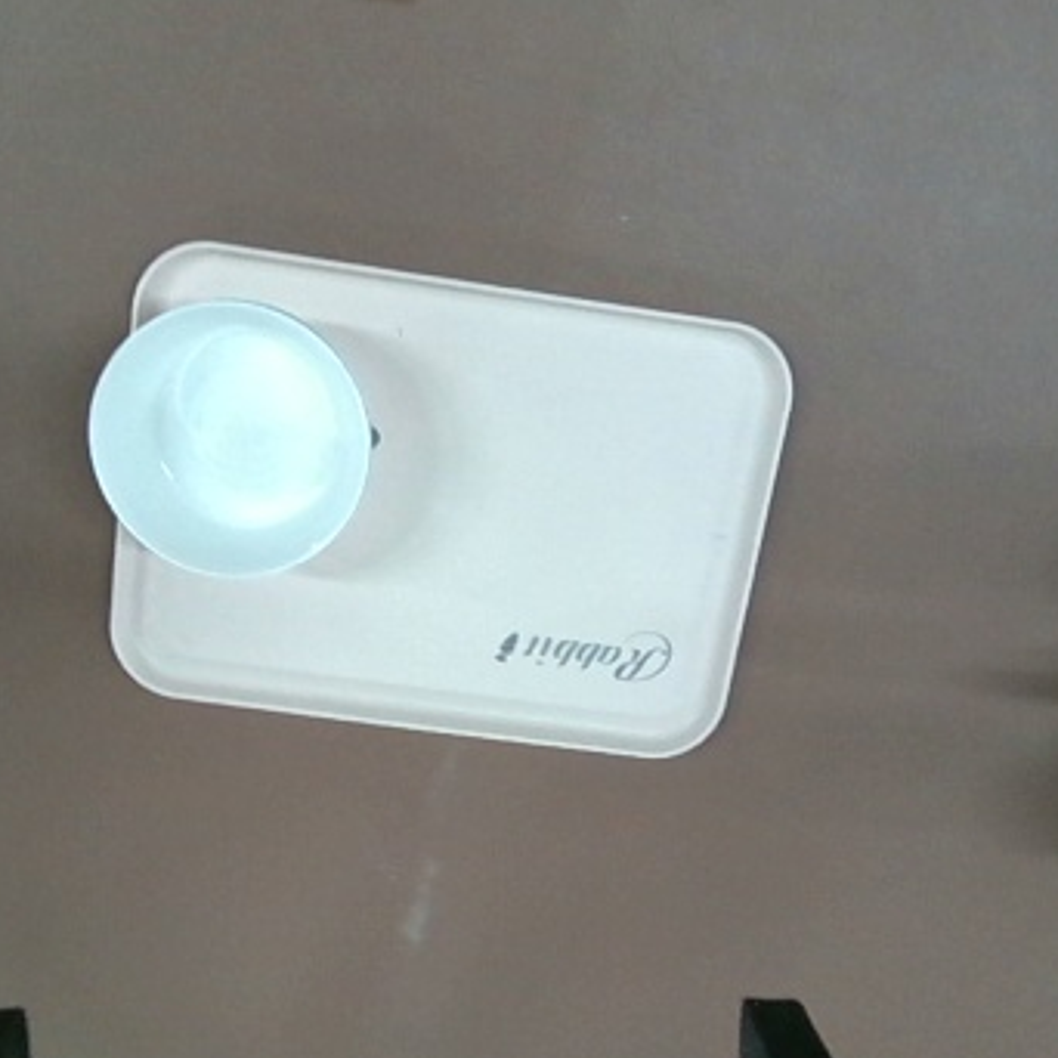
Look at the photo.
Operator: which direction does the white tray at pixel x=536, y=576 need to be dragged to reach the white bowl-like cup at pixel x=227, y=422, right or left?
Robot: Left
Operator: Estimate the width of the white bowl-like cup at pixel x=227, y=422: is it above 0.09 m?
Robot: Yes
